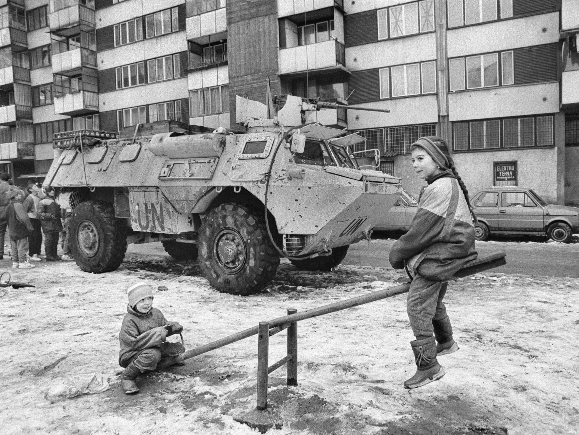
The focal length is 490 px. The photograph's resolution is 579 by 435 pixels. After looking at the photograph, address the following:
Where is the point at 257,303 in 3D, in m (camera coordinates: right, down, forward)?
(-0.39, 1.04, 5.94)

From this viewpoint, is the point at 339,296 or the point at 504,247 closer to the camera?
the point at 339,296

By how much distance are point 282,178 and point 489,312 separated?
278cm

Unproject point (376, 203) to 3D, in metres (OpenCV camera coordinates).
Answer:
(1.16, -0.18, 6.54)

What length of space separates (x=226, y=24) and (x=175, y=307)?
66.0 feet

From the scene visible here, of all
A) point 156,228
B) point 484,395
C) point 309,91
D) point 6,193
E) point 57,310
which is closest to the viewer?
point 484,395

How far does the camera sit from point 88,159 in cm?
850

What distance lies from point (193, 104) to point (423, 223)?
921 inches

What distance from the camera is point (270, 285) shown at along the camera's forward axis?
23.1 ft

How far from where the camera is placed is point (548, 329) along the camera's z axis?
4.68 meters

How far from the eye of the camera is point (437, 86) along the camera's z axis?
19.6 meters

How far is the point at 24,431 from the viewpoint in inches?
115

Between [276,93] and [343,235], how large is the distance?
16.6 metres

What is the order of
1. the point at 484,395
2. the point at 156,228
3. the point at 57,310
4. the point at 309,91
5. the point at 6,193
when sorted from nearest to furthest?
1. the point at 484,395
2. the point at 57,310
3. the point at 156,228
4. the point at 6,193
5. the point at 309,91

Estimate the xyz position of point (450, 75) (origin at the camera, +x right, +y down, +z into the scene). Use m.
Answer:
(6.40, -5.63, 19.40)

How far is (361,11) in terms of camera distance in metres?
20.9

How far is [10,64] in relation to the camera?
33196 mm

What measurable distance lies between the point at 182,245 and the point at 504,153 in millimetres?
14127

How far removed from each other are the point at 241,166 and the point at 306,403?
150 inches

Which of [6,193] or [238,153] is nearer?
[238,153]

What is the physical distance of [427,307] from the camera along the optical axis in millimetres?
3178

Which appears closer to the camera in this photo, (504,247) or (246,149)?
(246,149)

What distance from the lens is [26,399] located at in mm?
3367
